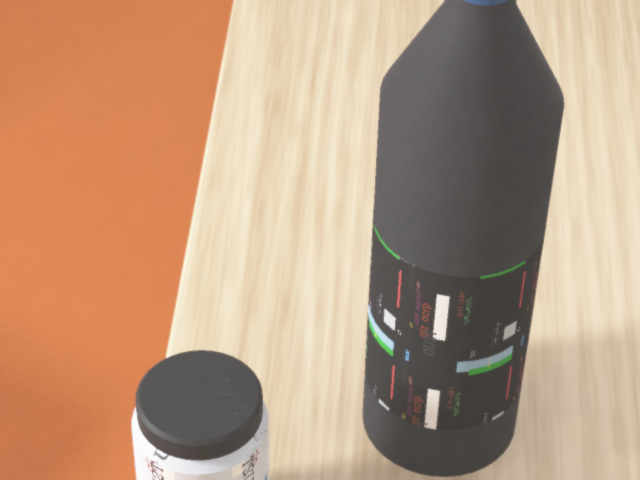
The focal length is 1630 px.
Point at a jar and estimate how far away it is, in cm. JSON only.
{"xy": [200, 420], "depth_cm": 78.5}
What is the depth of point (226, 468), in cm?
78.9
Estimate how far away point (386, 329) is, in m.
0.848
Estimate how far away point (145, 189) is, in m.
2.313
